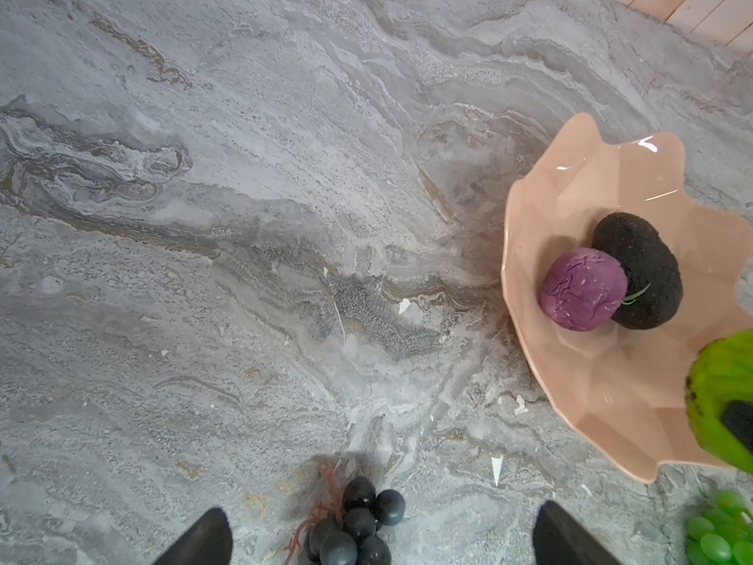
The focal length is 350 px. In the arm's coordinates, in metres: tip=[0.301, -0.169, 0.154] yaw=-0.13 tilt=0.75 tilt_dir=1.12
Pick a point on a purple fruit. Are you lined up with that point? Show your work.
Purple fruit: at (583, 291)
Going straight down, the gripper lands at: (314, 462)
Gap right in the picture: about 0.180 m
Gap up in the picture: about 0.105 m
Picture right, in the arm's axes = (cos(yaw), sin(yaw)) = (cos(-0.13), sin(-0.13)) = (0.992, -0.130)
Picture up, in the arm's axes = (-sin(yaw), cos(yaw)) = (0.130, 0.992)
Move = gap right * picture right + gap up * picture up = 0.180 * (0.992, -0.130) + 0.105 * (0.130, 0.992) = (0.192, 0.081) m
Target = tip + move = (0.301, -0.169) + (0.192, 0.081) = (0.493, -0.088) m
Distance to move = sqrt(0.192^2 + 0.081^2) = 0.208 m
Lined up (within 0.02 m)? 0.208 >= 0.02, so no
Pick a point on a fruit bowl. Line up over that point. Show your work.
Fruit bowl: at (611, 374)
Going straight down, the gripper lands at: (314, 462)
Gap right in the picture: about 0.242 m
Gap up in the picture: about 0.055 m
Picture right, in the arm's axes = (cos(yaw), sin(yaw)) = (cos(-0.13), sin(-0.13)) = (0.992, -0.130)
Picture up, in the arm's axes = (-sin(yaw), cos(yaw)) = (0.130, 0.992)
Move = gap right * picture right + gap up * picture up = 0.242 * (0.992, -0.130) + 0.055 * (0.130, 0.992) = (0.247, 0.023) m
Target = tip + move = (0.301, -0.169) + (0.247, 0.023) = (0.548, -0.146) m
Distance to move = sqrt(0.247^2 + 0.023^2) = 0.248 m
Lined up before the move (within 0.02 m)? 0.248 >= 0.02, so no
